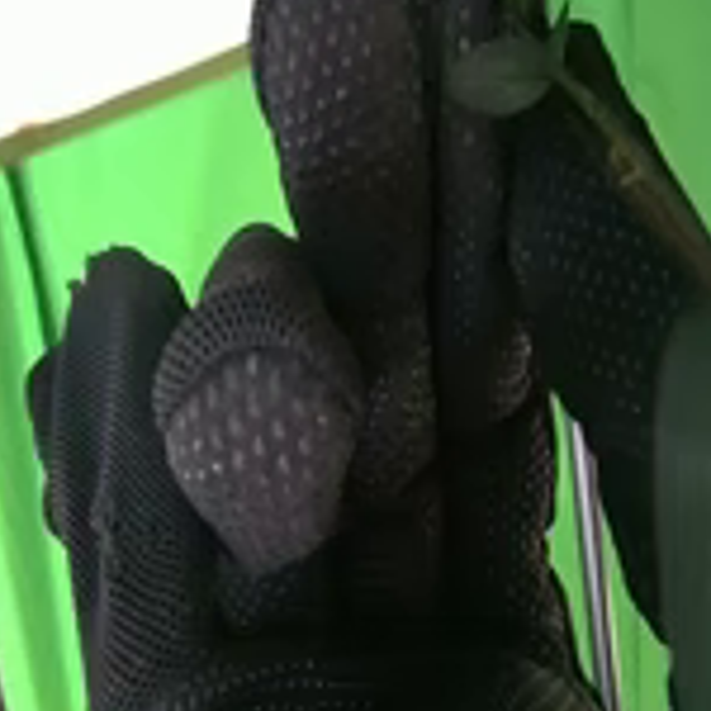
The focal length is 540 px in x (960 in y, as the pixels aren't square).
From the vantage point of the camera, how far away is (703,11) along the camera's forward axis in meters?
1.22

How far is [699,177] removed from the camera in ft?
4.12

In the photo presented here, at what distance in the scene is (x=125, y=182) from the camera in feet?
3.78

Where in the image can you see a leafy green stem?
(637, 168)

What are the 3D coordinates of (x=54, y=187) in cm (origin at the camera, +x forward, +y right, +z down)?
(115.6, -66.9, -21.0)

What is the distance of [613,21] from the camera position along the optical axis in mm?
1221

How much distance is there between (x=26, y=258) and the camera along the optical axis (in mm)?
1175

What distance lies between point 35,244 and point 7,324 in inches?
4.81

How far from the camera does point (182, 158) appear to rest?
1.15 meters

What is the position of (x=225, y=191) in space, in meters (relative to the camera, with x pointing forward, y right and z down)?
(1.164, -0.288, -0.203)

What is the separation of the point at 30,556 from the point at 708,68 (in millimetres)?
1697

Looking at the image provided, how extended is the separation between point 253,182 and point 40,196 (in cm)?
47.7

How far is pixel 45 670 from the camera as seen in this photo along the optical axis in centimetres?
126.5

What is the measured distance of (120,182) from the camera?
3.778 ft

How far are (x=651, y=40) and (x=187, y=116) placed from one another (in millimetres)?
1058
